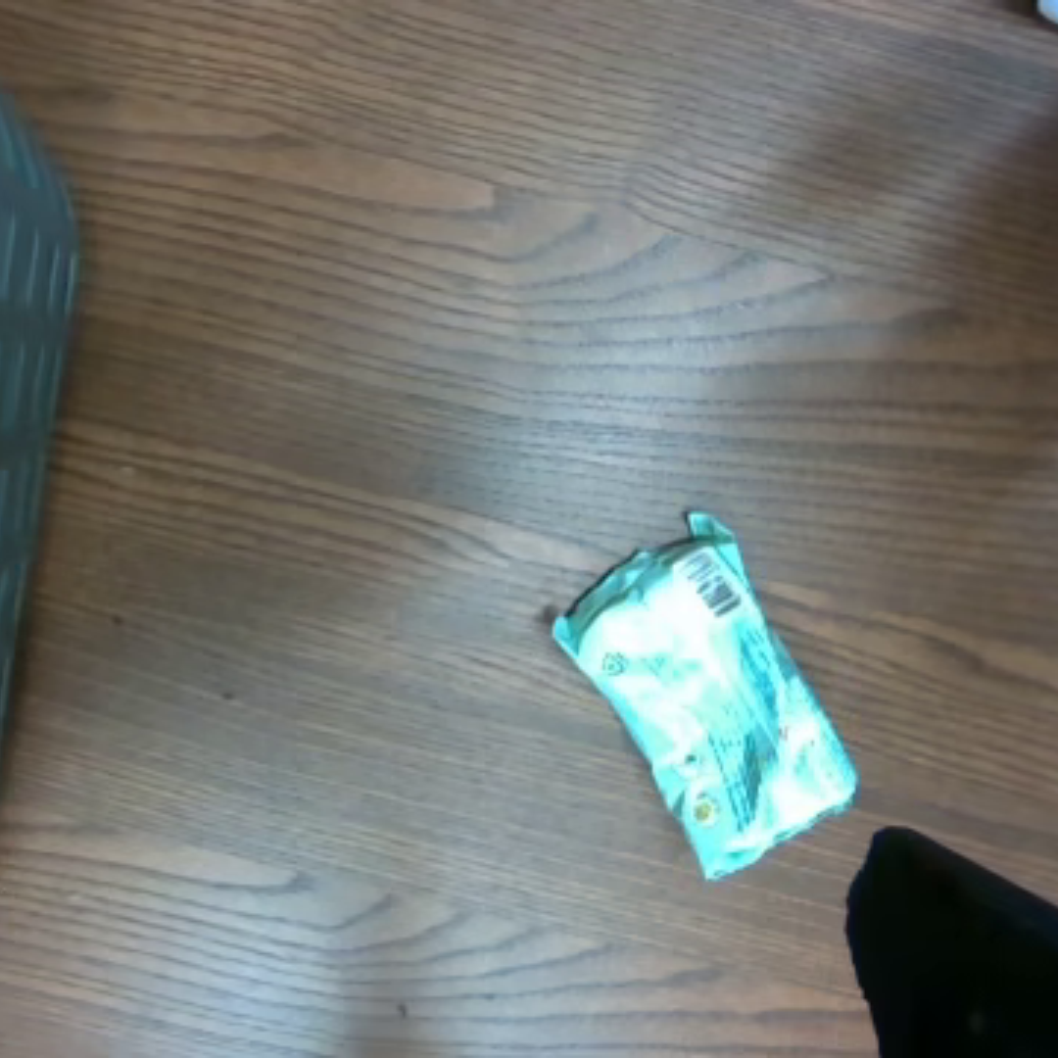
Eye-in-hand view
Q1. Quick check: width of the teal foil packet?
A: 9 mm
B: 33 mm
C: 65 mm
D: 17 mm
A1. C: 65 mm

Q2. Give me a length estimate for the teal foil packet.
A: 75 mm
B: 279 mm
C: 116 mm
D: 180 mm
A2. C: 116 mm

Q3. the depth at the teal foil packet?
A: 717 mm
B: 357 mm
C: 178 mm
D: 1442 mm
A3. B: 357 mm

